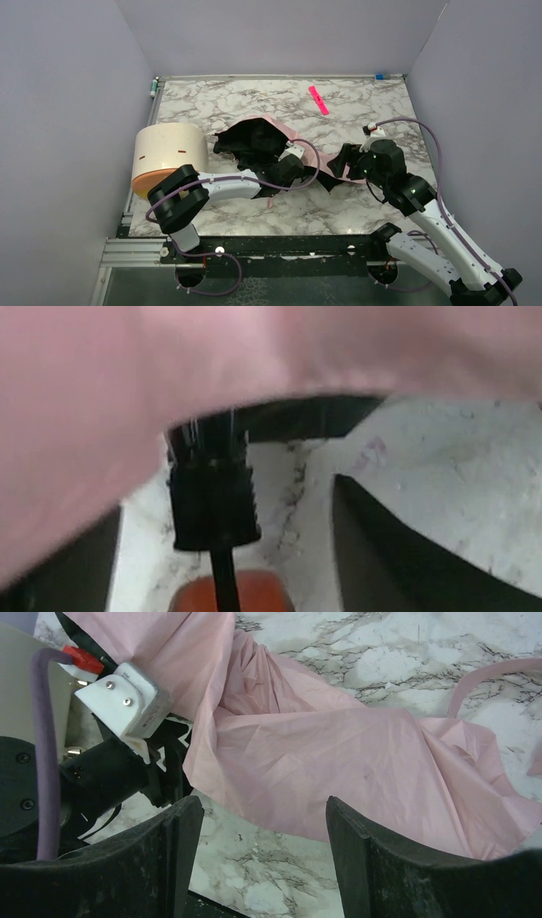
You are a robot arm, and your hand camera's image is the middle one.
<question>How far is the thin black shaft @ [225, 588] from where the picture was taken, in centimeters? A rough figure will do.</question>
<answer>The depth is 13 centimeters.</answer>
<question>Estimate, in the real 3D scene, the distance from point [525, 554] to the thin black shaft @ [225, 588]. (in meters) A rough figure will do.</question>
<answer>Straight line: 0.09 meters.</answer>
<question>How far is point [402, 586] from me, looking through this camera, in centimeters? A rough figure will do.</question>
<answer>8 centimeters from the camera.</answer>
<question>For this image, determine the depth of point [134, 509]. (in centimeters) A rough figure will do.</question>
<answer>Estimated at 19 centimeters.</answer>
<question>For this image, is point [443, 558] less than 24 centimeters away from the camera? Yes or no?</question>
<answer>Yes.</answer>
